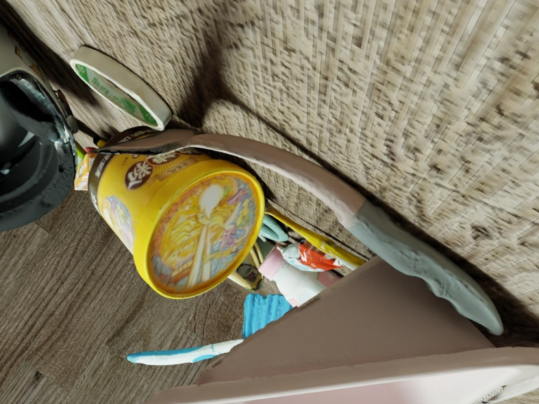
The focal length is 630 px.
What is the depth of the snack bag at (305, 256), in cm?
61.7
